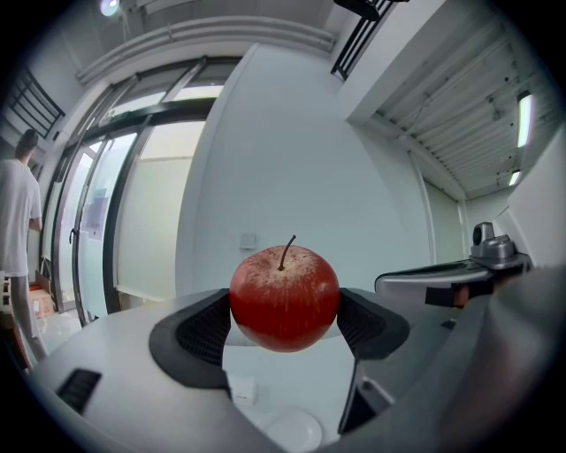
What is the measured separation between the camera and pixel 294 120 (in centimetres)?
85.5

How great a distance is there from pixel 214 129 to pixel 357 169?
3.470 feet

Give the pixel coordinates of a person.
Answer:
[17, 221]

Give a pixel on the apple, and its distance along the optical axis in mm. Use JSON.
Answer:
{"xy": [285, 298], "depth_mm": 57}

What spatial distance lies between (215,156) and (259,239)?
21.67 inches

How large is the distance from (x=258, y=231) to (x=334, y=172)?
2.096 ft

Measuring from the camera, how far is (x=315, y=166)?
0.818 metres

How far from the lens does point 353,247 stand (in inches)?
30.90

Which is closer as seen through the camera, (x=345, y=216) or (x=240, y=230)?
(x=240, y=230)

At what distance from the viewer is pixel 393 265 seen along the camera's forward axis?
2.830 ft

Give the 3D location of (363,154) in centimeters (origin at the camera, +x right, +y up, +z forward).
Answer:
(67.1, 60.9, 97.3)

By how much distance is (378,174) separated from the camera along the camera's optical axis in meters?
0.981

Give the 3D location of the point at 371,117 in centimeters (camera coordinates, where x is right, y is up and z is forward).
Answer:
(88.8, 110.5, 99.5)

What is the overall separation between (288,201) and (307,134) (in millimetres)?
554

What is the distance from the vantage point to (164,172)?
872mm

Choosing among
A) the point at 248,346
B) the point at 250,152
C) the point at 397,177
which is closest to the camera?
the point at 248,346

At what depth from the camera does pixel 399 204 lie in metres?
1.002

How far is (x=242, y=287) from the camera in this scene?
0.209 feet

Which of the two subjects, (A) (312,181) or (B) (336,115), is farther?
(B) (336,115)
